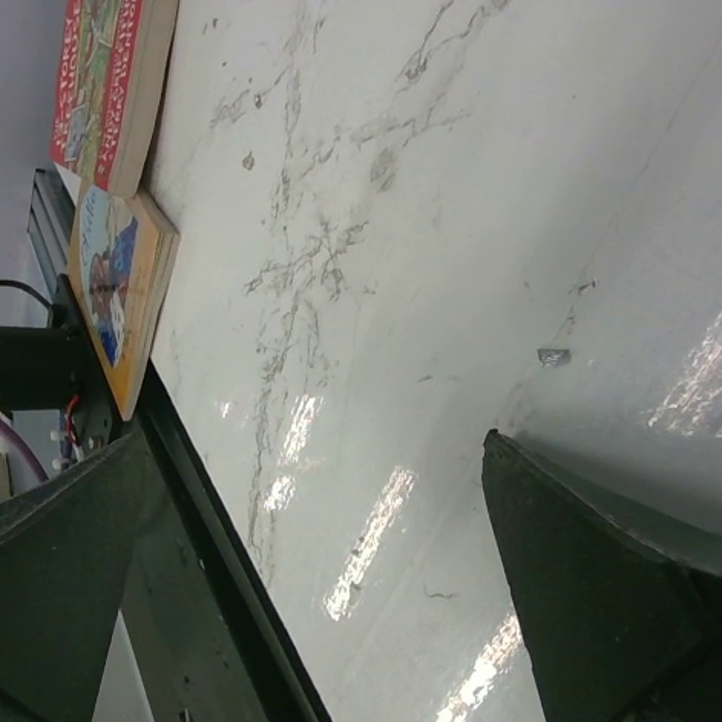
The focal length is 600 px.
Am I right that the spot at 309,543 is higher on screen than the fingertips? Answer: No.
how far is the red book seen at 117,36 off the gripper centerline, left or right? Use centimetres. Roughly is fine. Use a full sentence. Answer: Seen from the wrist camera, the red book seen at 117,36 is offset from the fingertips by 12 centimetres left.
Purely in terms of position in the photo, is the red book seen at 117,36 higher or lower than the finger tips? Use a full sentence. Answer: The red book seen at 117,36 is higher in the photo.
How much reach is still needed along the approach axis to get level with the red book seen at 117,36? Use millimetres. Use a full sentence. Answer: The red book seen at 117,36 lies ahead of the gripper tips, along the gripper axis, by 299 millimetres.
